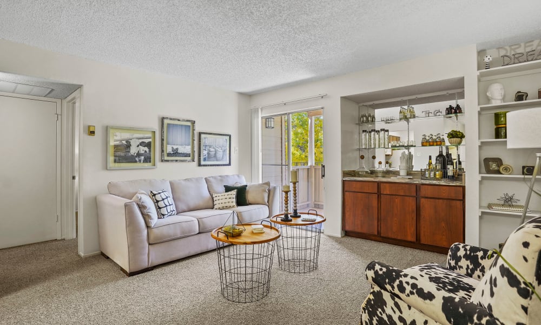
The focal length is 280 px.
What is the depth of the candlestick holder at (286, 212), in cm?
320.6
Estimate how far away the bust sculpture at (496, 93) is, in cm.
326.6
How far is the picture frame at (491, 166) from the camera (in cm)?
332.6
